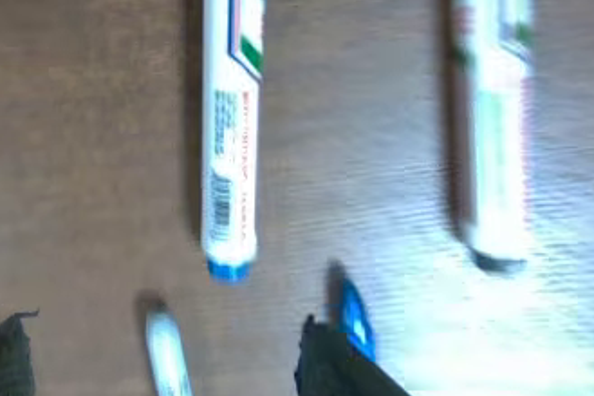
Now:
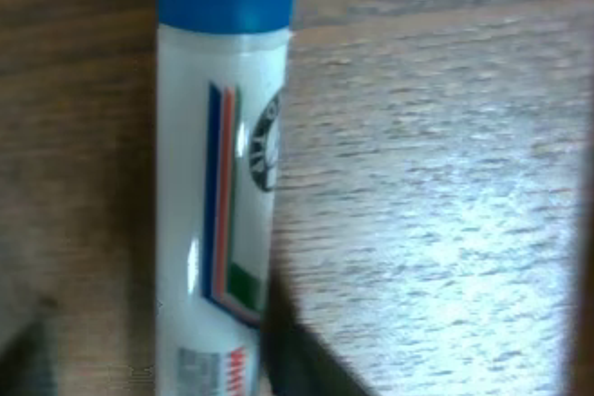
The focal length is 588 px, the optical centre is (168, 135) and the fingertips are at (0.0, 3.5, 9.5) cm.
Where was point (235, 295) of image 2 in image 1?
[245, 55]
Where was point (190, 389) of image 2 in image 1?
[222, 117]
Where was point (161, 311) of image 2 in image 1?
[206, 68]
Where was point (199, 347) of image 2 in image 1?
[226, 88]
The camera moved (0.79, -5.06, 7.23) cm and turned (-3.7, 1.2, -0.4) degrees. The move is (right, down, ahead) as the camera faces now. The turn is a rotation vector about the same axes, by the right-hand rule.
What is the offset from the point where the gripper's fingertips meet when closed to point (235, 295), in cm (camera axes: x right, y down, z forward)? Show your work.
In image 1: (245, 55)
Lens distortion: small
With the camera's turn undone = (245, 55) rotated by (3.7, -1.2, 0.4) degrees = (234, 17)
Disparity in y = 17 - 295 = -278 px
Pixels from centre = 17 - 135 = -118 px
Depth = (focal length * move down - pixels from centre * move ahead) / disparity = (588 * (-5.06) - (-118) * 7.23) / (-278) = (-2975.28 - (-853.14)) / (-278) = -2122.14 / (-278) = 7.6 cm
Right of the camera = (x - centre x) * depth / focal length = (235 - 168) * 7.6 / 588 = 0.9 cm
Down from the camera = (y - centre y) * depth / focal length = (295 - 135) * 7.6 / 588 = 2.1 cm
Offset = (right, down, depth) - fingertips = (0.9, 2.1, 7.6) - (0.0, 3.5, 9.5) = (0.9, -1.4, -1.9) cm
If I closed now, would that point be between the fingertips? no
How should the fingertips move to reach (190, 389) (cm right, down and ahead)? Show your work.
In image 1: (222, 117)
Lens distortion: small
With the camera's turn undone = (222, 117) rotated by (3.7, -1.2, 0.4) degrees = (210, 79)
Disparity in y = 79 - 389 = -310 px
Pixels from centre = 79 - 135 = -56 px
Depth = (focal length * move down - pixels from centre * move ahead) / disparity = (588 * (-5.06) - (-56) * 7.23) / (-310) = (-2975.28 - (-404.88)) / (-310) = -2570.4 / (-310) = 8.3 cm
Right of the camera = (x - centre x) * depth / focal length = (190 - 168) * 8.3 / 588 = 0.3 cm
Down from the camera = (y - centre y) * depth / focal length = (389 - 135) * 8.3 / 588 = 3.6 cm
Offset = (right, down, depth) - fingertips = (0.3, 3.6, 8.3) - (0.0, 3.5, 9.5) = (0.3, 0.1, -1.2) cm
If I closed now, would that point be between the fingertips? yes
